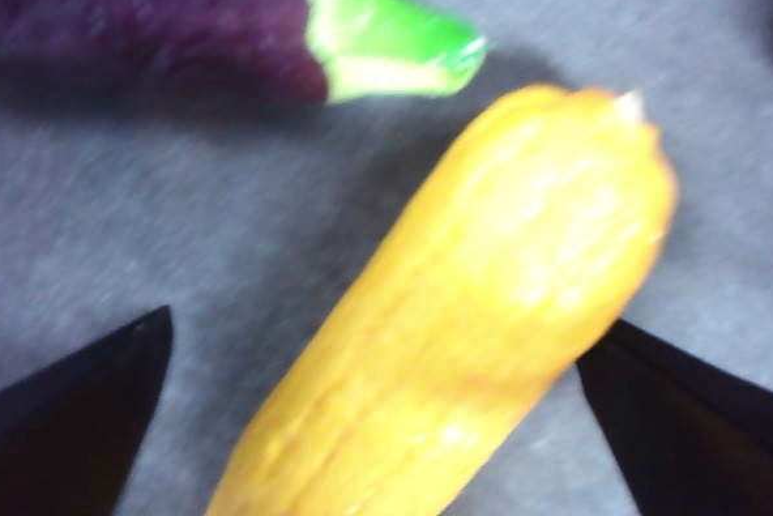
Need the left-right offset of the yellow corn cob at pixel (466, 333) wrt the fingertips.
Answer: right: 1.6 cm
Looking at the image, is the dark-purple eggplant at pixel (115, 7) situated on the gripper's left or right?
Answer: left
